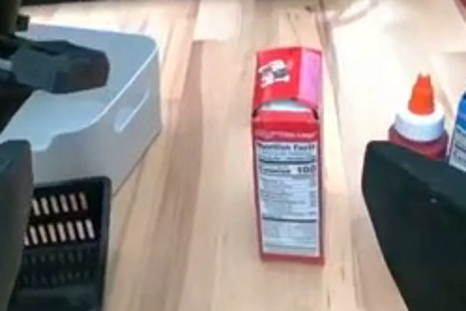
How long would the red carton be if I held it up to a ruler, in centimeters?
It measures roughly 13.7cm.
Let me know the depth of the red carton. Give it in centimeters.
I'd say 33.9cm.
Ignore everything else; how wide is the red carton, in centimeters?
That'd be about 3.7cm.
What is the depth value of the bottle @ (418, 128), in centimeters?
35.8cm or so.
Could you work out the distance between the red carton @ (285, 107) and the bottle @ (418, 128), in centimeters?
Somewhere around 8.7cm.
